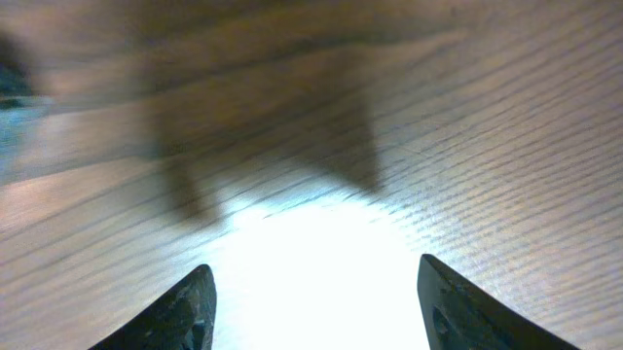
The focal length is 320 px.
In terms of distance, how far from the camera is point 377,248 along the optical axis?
126 millimetres

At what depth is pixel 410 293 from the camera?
0.13 metres

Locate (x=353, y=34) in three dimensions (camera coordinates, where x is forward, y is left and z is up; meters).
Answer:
(0.102, -0.015, 0.045)

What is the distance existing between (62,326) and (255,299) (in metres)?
0.08

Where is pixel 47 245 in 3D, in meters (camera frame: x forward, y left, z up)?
(0.114, 0.096, -0.026)

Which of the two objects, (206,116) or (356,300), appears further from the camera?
(356,300)

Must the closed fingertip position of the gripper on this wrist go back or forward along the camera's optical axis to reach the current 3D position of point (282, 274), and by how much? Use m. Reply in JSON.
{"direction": "forward", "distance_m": 0.031}

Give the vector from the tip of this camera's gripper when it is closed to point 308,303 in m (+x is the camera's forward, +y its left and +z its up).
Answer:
(0.036, 0.000, -0.019)

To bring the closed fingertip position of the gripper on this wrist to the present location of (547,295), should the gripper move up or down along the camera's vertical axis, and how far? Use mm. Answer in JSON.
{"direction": "down", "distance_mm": 20}

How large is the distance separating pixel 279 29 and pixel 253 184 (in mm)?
53

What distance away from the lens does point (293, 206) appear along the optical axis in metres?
0.12

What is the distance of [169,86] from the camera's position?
102mm

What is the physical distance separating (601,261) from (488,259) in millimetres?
54

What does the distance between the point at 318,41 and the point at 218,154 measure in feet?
0.17

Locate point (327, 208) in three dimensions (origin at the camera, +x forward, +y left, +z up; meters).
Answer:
(0.119, -0.007, -0.013)

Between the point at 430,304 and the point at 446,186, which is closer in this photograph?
the point at 430,304

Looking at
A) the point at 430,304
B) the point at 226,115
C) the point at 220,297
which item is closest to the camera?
the point at 430,304

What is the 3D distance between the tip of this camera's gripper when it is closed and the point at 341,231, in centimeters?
3.3

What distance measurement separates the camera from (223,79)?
103 millimetres

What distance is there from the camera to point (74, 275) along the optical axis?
11.9 cm

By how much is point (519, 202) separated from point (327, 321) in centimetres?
9.3

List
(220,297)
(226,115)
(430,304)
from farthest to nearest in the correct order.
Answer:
(220,297)
(226,115)
(430,304)

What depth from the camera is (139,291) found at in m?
0.12

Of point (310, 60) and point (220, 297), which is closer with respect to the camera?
point (310, 60)

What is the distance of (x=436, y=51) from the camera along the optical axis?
0.349ft

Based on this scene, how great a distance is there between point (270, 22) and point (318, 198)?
62 mm

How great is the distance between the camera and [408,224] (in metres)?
0.12
